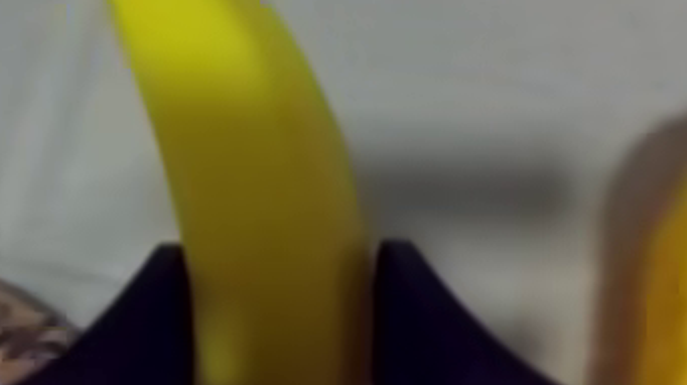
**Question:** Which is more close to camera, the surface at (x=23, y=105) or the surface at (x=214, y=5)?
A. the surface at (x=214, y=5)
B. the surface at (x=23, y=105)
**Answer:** A

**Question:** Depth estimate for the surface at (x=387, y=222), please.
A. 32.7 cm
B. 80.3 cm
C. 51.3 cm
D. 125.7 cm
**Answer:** A

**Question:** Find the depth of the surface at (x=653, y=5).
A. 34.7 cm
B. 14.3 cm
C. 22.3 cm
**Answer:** A

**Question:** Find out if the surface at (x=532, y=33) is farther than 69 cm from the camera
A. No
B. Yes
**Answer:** A

